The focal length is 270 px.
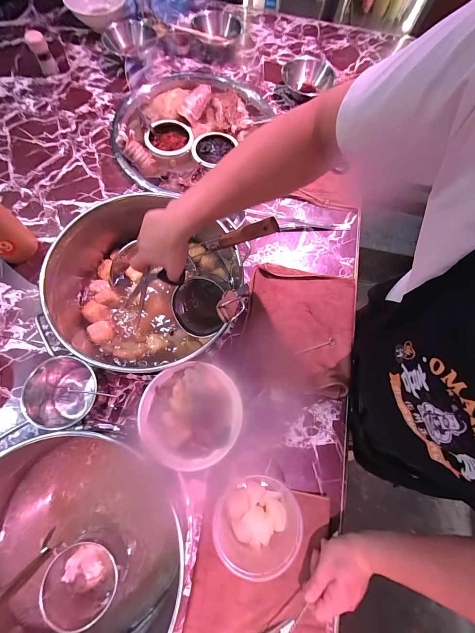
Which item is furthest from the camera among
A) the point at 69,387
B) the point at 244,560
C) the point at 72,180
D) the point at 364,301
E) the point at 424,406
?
the point at 364,301

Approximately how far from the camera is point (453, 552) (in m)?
0.341

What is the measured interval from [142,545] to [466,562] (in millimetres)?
505

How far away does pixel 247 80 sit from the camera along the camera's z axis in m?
0.826

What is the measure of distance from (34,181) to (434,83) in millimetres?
815

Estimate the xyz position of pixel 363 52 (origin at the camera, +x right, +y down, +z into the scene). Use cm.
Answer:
(41.9, -88.2, 91.7)

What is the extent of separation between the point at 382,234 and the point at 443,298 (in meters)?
1.694

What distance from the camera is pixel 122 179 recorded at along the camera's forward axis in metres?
0.697

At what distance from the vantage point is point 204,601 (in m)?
0.444

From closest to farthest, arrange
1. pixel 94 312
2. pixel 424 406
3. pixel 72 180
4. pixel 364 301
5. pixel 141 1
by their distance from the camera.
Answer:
pixel 424 406, pixel 94 312, pixel 72 180, pixel 141 1, pixel 364 301

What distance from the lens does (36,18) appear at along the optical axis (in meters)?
0.882

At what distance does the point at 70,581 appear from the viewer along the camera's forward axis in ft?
1.606

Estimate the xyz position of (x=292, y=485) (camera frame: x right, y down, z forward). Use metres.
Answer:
(0.101, 0.310, 0.502)

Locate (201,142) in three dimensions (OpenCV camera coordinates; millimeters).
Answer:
(-97, -473, 746)

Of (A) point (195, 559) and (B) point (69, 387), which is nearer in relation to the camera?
(A) point (195, 559)

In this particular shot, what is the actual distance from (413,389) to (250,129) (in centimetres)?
77.0

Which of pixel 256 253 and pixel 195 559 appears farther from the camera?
pixel 256 253

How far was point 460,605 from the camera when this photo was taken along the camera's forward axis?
1.052 ft

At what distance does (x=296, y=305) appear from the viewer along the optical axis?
607 millimetres

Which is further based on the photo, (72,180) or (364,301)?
(364,301)

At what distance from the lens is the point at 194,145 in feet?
2.405

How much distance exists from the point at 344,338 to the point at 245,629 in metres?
0.524

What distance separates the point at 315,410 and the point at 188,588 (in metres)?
0.365
